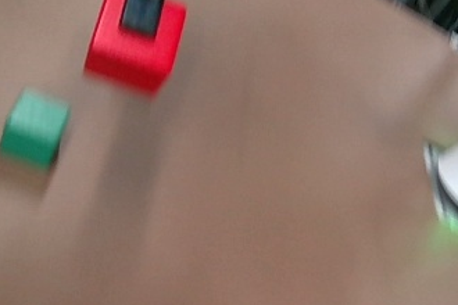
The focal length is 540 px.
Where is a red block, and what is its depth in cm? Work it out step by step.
Pixel: (125, 57)
Edge pixels: (97, 23), (176, 50)
Span in pixels = √((176 − 97)² + (50 − 23)²) = 83 px
True span ≈ 5.8 cm
Distance = focal length × true span / span in pixels = 540 × 5.8 / 83 = 37.7 cm
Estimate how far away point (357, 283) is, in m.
0.69
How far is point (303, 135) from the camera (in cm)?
84.5
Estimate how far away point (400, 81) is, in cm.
117.5
